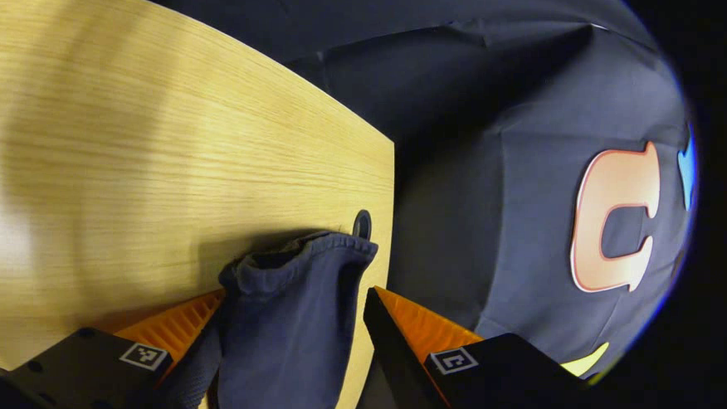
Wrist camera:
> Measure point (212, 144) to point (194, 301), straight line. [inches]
3.9 inches
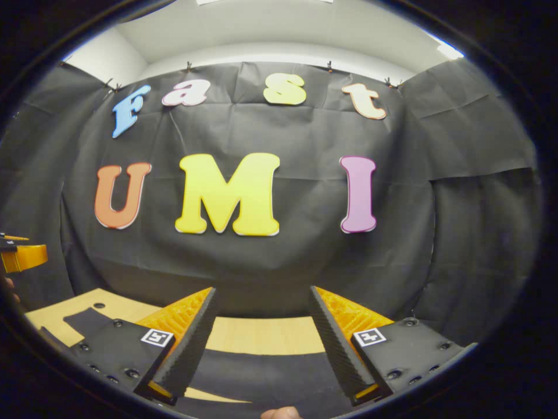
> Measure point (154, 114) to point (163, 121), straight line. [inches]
3.4 inches
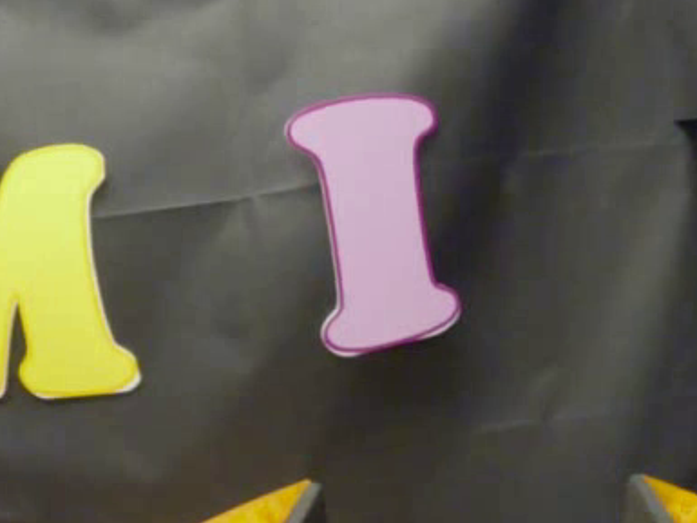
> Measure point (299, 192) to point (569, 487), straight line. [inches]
24.1 inches
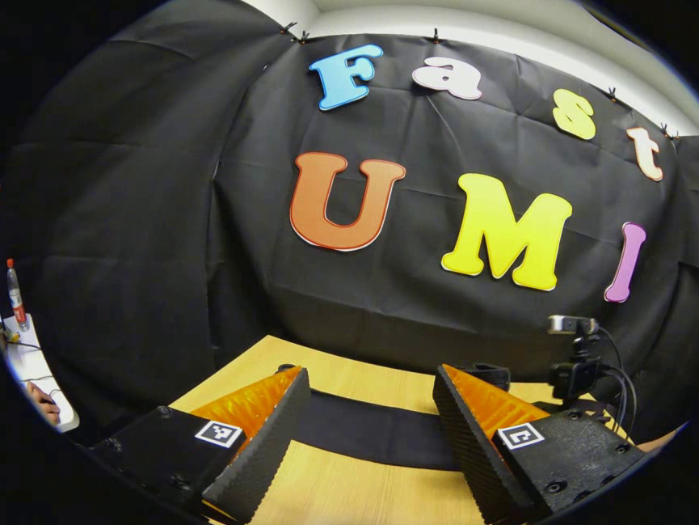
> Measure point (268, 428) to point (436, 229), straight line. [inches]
25.9 inches
